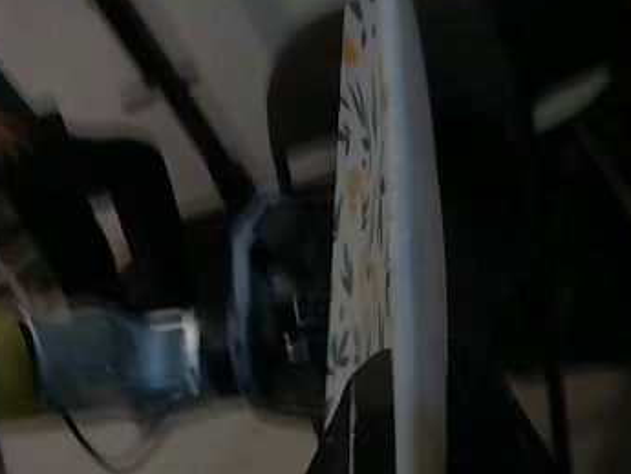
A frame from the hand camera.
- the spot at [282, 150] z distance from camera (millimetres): 1053
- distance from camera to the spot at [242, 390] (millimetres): 410
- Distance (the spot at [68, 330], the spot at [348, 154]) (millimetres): 278
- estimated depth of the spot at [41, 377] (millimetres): 382
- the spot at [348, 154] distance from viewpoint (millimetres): 166
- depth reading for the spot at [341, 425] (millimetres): 75
